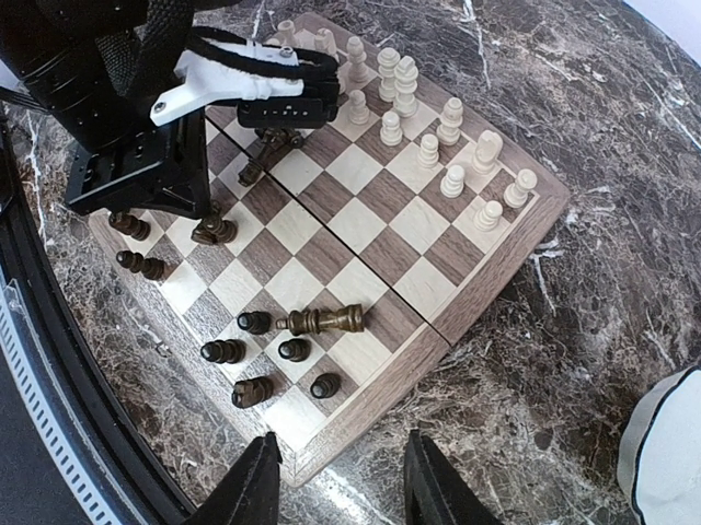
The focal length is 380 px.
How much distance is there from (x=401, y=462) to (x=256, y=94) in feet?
0.80

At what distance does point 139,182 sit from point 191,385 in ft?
0.59

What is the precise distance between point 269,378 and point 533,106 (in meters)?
0.31

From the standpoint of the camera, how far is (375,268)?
24.2 centimetres

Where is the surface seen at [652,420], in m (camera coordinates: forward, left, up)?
(0.176, -0.209, -0.106)

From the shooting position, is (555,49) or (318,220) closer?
(318,220)

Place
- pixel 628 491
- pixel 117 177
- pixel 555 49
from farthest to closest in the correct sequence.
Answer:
pixel 555 49
pixel 628 491
pixel 117 177

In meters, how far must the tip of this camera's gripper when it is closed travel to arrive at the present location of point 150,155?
0.14

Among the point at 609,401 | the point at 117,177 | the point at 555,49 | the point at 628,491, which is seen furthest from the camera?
the point at 555,49

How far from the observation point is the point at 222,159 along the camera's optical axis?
27.7cm

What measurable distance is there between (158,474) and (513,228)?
337mm

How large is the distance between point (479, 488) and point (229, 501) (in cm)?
23.2

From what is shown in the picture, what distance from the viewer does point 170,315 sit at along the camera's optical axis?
257 millimetres

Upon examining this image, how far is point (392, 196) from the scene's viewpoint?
25.1cm

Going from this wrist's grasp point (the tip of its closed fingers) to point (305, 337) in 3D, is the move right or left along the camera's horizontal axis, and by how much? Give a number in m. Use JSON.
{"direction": "left", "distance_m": 0.023}

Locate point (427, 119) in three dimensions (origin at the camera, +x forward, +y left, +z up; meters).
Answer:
(0.261, -0.065, 0.107)

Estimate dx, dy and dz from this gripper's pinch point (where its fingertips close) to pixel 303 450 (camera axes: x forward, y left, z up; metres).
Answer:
(0.130, 0.024, -0.070)

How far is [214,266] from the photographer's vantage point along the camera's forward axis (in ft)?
0.85

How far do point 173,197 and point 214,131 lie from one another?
0.306ft

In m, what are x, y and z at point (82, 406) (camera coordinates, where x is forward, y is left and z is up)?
(0.280, 0.243, -0.135)

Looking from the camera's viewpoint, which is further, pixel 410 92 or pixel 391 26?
pixel 391 26

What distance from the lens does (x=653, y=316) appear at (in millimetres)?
228

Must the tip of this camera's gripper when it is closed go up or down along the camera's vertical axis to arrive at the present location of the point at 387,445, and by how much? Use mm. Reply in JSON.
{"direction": "down", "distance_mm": 76}

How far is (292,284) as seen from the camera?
24.8 centimetres

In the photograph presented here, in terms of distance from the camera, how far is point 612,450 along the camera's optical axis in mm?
212

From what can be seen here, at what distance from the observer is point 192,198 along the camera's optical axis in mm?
222

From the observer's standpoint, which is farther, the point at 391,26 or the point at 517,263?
the point at 391,26
